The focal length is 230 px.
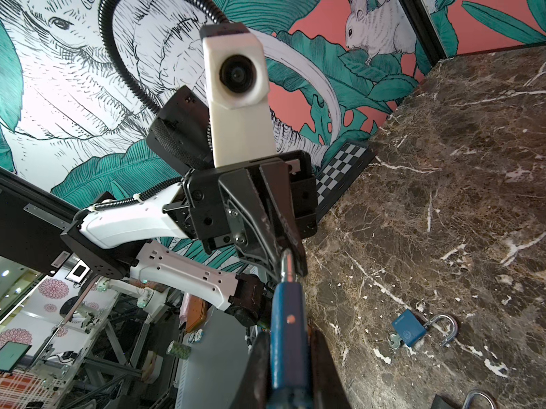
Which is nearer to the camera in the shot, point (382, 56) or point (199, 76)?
point (199, 76)

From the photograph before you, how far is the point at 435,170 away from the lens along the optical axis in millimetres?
443

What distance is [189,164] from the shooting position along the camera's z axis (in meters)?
0.242

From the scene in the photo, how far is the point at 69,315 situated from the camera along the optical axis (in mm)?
758

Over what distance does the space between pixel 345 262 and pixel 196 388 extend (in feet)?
1.836

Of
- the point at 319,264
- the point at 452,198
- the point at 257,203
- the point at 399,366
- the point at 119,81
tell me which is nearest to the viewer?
the point at 257,203

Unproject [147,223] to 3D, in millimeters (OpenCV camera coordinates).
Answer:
(-170, 25, 324)

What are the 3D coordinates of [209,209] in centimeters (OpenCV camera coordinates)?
(-4.8, 0.4, 18.0)

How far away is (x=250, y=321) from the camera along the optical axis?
0.473m

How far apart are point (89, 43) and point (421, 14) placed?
0.823 m

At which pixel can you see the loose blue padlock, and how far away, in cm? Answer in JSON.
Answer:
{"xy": [409, 331], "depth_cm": 31.4}

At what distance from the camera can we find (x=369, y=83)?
679 millimetres

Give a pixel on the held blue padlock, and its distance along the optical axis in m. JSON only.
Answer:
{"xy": [288, 340], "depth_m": 0.068}

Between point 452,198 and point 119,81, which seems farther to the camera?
point 119,81

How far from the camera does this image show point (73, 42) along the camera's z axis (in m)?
0.547

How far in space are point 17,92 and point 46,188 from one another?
0.221 metres

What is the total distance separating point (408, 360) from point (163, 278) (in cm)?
42.5

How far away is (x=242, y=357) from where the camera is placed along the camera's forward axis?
576 millimetres

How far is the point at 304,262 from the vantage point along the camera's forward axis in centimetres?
11.6
